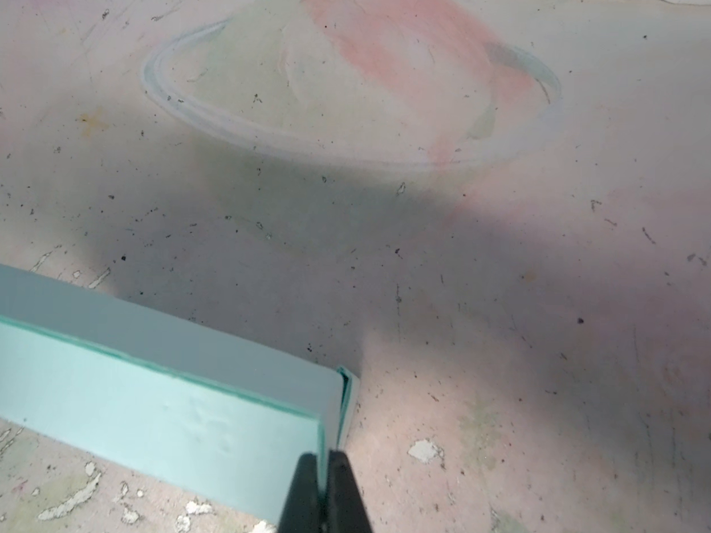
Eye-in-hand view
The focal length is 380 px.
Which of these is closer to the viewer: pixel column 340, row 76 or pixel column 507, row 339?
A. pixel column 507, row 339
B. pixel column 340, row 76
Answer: A. pixel column 507, row 339
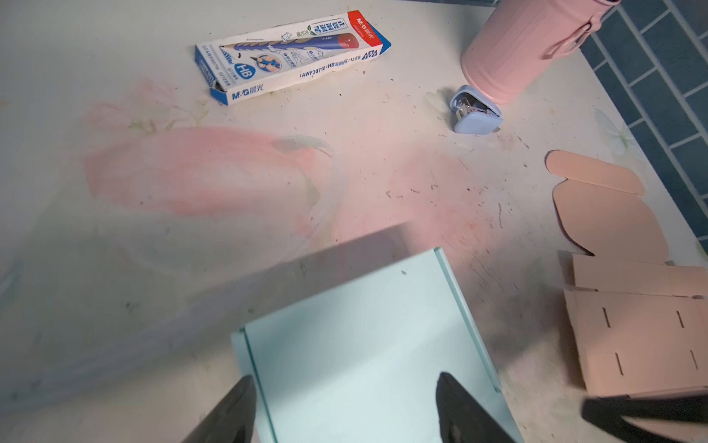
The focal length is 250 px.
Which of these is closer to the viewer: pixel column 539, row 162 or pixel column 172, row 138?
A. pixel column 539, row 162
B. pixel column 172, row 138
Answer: B. pixel column 172, row 138
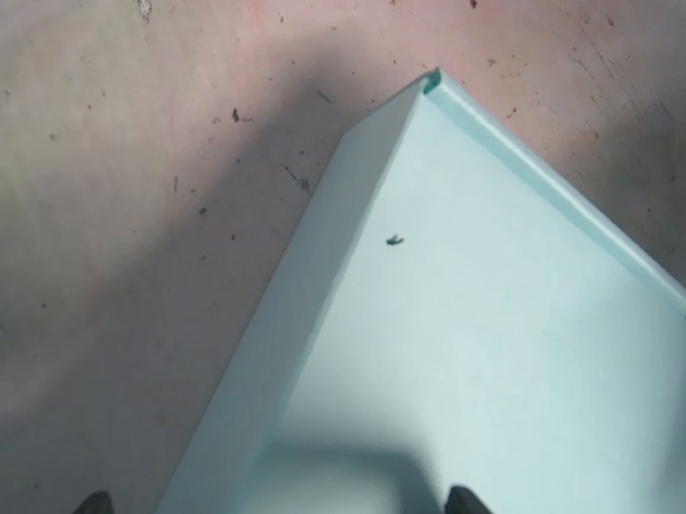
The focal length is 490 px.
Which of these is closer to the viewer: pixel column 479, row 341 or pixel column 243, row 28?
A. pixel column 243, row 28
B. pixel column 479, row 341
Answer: B. pixel column 479, row 341
